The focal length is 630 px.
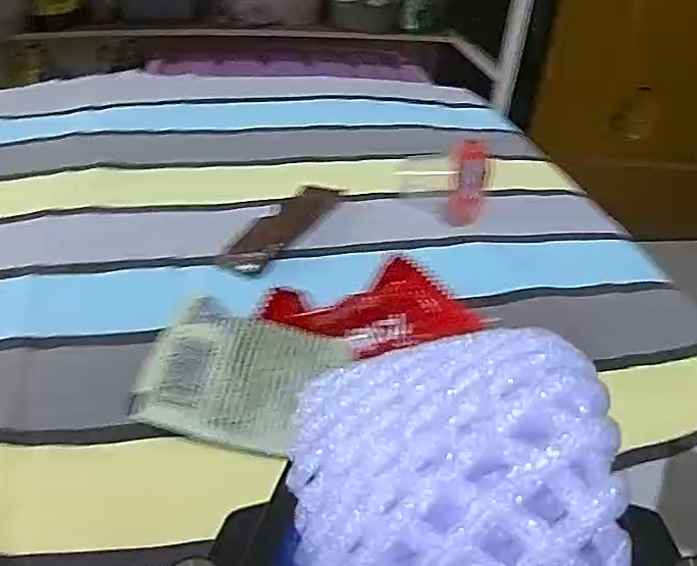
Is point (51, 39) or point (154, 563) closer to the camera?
point (154, 563)

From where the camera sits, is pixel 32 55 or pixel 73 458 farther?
pixel 32 55

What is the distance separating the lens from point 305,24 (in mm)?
1164

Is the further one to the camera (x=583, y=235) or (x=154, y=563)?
(x=583, y=235)

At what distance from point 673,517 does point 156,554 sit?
178 mm

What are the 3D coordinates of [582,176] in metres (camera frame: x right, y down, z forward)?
(0.485, -0.225, 1.239)

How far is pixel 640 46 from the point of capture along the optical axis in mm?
1075

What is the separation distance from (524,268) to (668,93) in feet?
3.56

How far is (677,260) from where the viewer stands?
1341 mm

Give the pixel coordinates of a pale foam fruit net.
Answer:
(460, 509)

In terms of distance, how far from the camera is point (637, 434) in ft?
0.74

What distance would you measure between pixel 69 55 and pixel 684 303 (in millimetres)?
1231

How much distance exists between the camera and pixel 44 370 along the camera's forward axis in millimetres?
229

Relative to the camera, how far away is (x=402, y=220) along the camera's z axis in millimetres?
346

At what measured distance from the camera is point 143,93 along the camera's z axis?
17.95 inches

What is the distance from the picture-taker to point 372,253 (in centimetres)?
31.6

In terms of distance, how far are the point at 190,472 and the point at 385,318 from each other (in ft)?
0.34

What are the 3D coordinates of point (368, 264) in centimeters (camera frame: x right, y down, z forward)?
(1.0, -0.9, 30.8)
